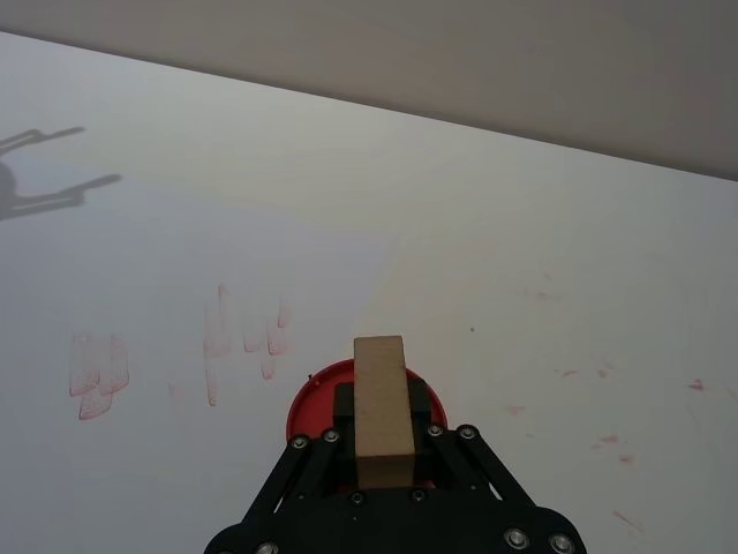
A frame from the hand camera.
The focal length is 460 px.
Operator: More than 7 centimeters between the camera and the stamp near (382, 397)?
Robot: Yes.
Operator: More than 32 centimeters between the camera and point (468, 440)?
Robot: No.
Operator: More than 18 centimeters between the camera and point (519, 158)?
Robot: Yes.
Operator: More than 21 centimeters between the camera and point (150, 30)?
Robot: Yes.
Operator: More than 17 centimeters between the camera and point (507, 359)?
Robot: Yes.
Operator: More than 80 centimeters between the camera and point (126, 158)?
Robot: No.
